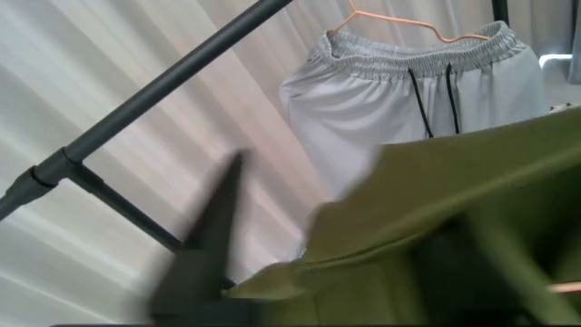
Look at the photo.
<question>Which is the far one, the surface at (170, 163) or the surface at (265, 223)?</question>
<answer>The surface at (265, 223).</answer>
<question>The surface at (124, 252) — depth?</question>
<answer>About 1.12 metres.</answer>
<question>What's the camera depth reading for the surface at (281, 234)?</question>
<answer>About 1.40 metres.</answer>
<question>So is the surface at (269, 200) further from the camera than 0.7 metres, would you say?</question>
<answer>Yes.</answer>
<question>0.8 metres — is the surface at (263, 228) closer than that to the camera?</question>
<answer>No.</answer>
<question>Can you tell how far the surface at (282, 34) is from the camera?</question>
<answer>About 1.01 metres.</answer>
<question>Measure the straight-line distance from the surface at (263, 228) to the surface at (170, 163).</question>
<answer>About 0.52 metres.</answer>
